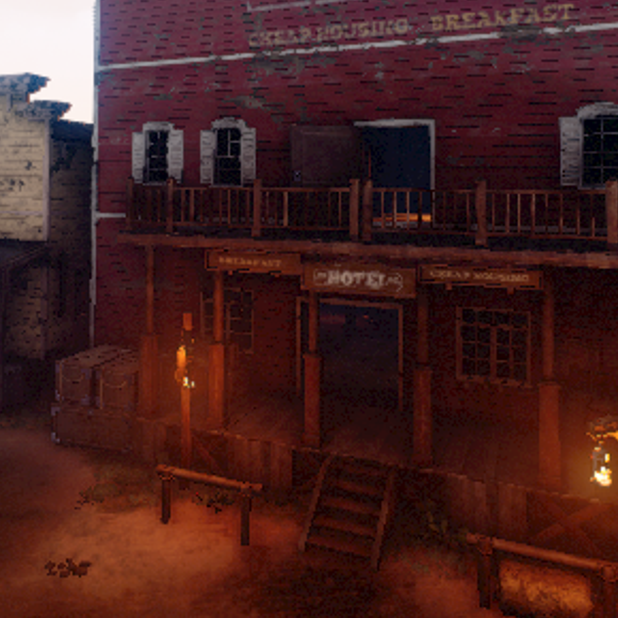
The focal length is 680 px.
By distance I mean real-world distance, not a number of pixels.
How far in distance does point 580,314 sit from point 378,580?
662 centimetres

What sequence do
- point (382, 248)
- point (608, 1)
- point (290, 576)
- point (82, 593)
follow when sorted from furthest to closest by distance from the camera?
point (608, 1) > point (382, 248) > point (290, 576) > point (82, 593)

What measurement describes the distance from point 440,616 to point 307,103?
10.1 metres

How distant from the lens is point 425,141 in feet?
86.7

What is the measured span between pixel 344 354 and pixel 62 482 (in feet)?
30.5

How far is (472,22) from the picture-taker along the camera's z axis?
14.1m

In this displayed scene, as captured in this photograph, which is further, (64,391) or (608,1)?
(64,391)

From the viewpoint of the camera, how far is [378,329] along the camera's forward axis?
24748 millimetres

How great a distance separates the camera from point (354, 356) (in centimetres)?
2054

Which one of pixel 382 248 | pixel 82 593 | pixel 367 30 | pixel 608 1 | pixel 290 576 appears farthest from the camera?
pixel 367 30

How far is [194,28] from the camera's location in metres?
16.0

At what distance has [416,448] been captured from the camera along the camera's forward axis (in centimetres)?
1315

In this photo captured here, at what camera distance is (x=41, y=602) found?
10183 mm

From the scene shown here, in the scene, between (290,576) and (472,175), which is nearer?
(290,576)

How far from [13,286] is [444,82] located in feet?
41.9

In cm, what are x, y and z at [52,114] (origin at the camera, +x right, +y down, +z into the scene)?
(-701, -527, 1732)

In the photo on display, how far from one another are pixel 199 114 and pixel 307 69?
2.99 metres

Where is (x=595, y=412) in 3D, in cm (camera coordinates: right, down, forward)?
(496, 164, 1361)

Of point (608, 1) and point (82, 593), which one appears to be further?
point (608, 1)

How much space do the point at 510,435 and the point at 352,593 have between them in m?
5.27

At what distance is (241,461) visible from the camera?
14095 mm

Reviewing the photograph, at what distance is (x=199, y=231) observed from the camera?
14038mm

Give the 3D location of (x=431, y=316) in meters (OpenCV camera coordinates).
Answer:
(2.55, 0.03, 15.48)
